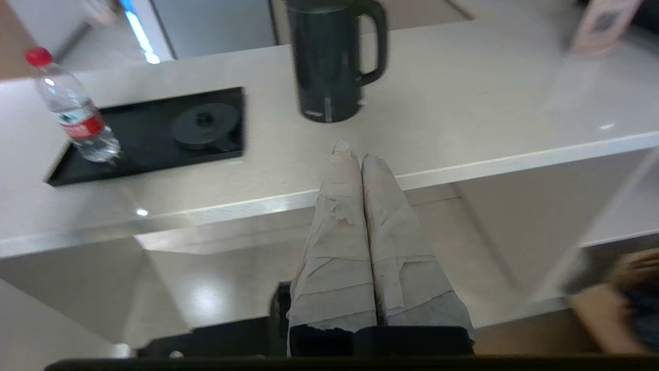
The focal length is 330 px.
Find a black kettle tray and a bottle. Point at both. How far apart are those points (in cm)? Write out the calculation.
Black kettle tray: pixel (140, 120), depth ≈ 69.3 cm
Bottle: pixel (60, 89), depth ≈ 54.0 cm
Difference across the image ≈ 5.0 cm
Depth difference = 69.3 − 54.0 = 15.3 cm
Distance = √(difference across the image² + depth difference²) = √(5.0² + 15.3²) = 16.1 cm
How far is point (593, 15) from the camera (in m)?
0.758
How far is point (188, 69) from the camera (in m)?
0.824
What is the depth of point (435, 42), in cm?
87.0
